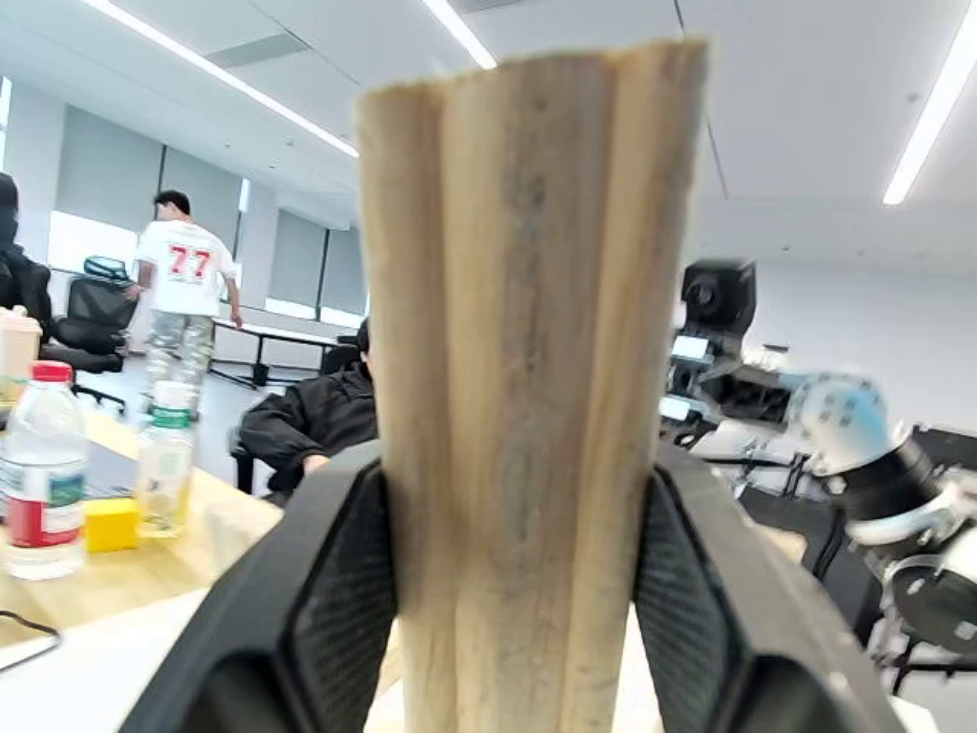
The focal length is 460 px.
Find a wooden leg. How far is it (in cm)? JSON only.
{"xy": [527, 182], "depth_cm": 5.8}
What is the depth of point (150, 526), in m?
0.576
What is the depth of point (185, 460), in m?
0.590
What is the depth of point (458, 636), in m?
0.085
